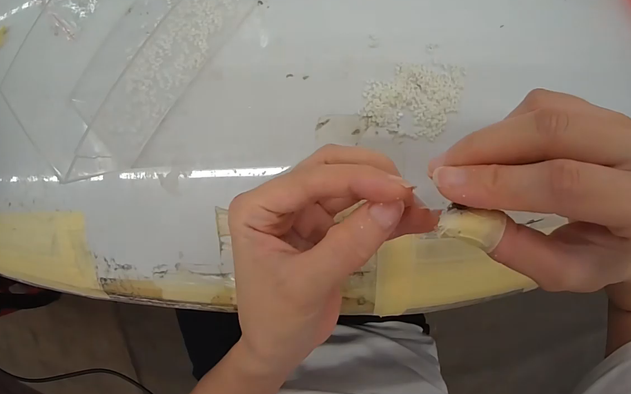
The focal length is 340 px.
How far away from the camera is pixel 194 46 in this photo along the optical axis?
194 millimetres

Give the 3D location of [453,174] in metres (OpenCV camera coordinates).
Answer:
(0.045, -0.007, 0.106)

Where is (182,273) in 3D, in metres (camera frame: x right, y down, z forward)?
(-0.091, 0.055, 0.220)

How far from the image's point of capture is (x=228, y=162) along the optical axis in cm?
21.0

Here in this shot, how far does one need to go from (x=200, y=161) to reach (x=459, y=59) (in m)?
0.180

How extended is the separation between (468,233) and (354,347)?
278 mm

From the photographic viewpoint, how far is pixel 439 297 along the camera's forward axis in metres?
0.214

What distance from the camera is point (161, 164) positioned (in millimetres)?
209

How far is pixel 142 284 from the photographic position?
221 mm

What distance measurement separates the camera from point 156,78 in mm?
197

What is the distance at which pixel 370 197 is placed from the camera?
12.4cm

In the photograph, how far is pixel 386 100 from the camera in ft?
0.652

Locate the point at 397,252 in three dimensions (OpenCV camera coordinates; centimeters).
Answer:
(5.0, 3.5, 20.6)

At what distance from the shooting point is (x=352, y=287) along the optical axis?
0.216 metres
